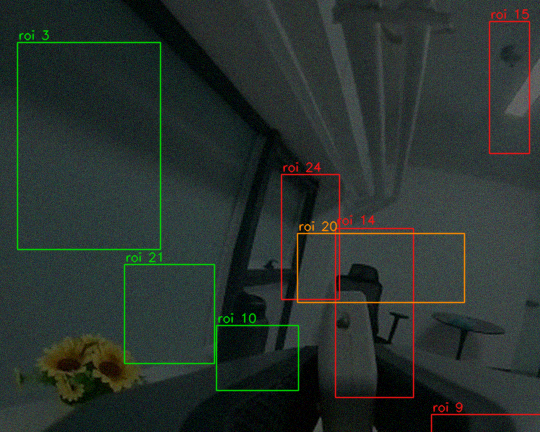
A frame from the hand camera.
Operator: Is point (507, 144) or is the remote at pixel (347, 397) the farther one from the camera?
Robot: Point (507, 144).
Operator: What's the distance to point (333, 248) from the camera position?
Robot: 6.7 feet.
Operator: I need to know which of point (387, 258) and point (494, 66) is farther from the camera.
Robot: Point (387, 258).
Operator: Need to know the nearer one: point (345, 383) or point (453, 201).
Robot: Point (345, 383).
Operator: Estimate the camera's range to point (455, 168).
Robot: 8.1 feet.
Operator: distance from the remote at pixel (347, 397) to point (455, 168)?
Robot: 11.2 feet.
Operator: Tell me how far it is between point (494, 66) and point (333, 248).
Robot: 8.1 feet.
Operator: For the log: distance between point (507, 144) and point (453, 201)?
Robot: 4.0 feet.
